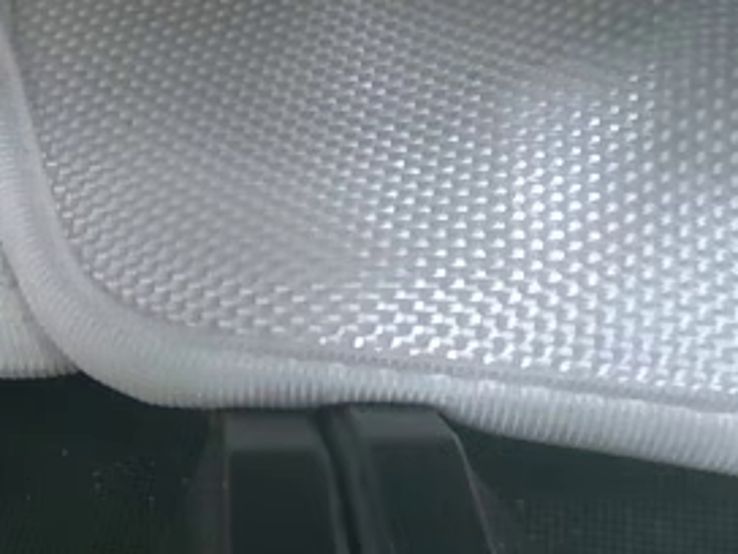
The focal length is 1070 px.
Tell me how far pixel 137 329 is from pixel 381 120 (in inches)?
1.16

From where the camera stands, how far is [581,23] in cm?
10.4

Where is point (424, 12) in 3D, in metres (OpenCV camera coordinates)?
(0.005, -0.025, 0.104)

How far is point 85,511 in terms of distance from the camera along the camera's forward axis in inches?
3.65

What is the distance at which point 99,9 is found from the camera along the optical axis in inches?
4.16

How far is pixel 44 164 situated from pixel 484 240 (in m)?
0.041

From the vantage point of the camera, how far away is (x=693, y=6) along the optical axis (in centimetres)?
10.7

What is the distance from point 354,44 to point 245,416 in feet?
0.144

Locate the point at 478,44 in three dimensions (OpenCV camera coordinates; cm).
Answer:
(1.0, -2.1, 10.2)

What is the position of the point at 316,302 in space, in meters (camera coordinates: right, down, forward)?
(-0.004, 0.002, 0.089)

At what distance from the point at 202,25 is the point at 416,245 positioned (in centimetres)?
3.2

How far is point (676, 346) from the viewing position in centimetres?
9.2

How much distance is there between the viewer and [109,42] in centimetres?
10.5

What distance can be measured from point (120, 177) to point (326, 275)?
2.2 centimetres

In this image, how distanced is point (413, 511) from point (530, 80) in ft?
0.156

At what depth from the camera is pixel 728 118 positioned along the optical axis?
10.1 centimetres

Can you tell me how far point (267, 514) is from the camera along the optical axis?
0.216ft

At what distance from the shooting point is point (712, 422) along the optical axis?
0.091 meters
